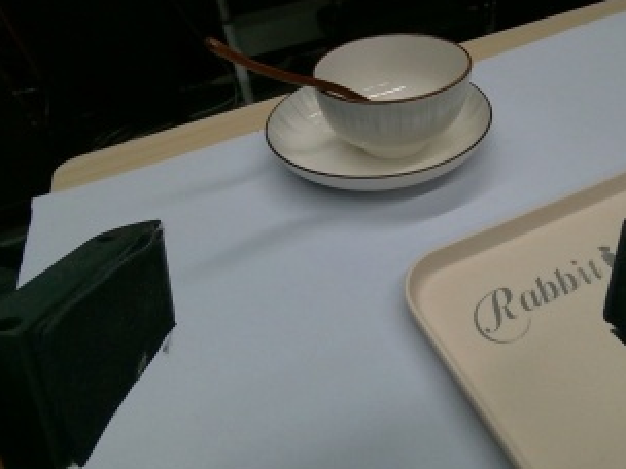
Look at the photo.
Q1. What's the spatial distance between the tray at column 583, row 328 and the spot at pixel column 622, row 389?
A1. It comes to 3.5 cm.

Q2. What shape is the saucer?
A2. The saucer is round.

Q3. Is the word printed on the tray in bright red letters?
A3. No, the lettering on the tray is grey.

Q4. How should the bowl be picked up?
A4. Gently by the rim, keeping it level.

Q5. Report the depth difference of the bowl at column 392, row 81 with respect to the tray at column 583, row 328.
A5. Around 14.3 cm deeper.

